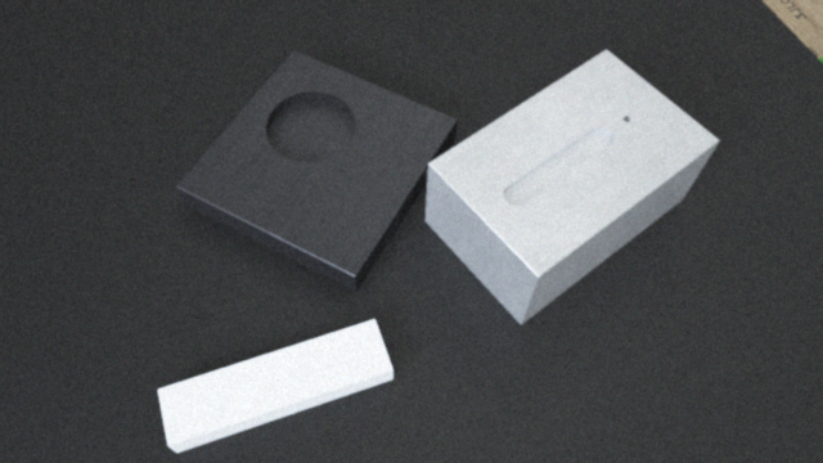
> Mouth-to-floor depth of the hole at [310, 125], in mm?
~8 mm
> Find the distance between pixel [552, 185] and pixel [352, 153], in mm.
~122 mm
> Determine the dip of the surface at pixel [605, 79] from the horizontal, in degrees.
~0 degrees
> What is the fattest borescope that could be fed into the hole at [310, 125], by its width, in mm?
~54 mm
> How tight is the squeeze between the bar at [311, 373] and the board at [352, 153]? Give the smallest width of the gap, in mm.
~25 mm
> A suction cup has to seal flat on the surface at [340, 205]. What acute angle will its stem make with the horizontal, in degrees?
~90 degrees
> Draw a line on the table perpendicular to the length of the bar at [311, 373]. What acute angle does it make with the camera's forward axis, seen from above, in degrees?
~20 degrees
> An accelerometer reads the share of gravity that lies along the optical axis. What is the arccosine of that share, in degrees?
~30 degrees
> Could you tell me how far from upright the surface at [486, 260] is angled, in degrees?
~0 degrees
